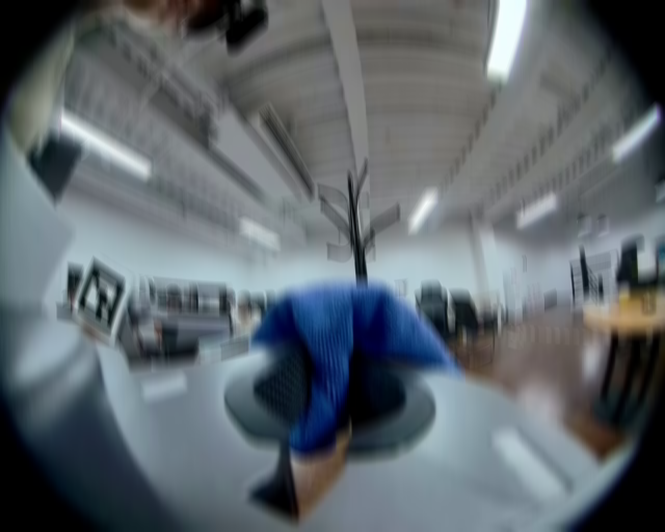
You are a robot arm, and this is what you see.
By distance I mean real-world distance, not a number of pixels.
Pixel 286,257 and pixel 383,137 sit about 3.62 meters from each other.
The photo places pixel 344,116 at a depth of 1.28 meters.
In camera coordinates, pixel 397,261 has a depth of 3.63 meters.
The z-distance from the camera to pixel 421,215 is 2.39 meters.
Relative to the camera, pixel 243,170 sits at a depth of 1.58 meters.
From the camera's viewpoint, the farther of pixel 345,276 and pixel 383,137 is pixel 345,276.
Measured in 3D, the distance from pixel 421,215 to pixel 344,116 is 1.90 meters.
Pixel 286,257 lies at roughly 4.29 meters from the camera.
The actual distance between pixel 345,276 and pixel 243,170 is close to 3.04 meters.
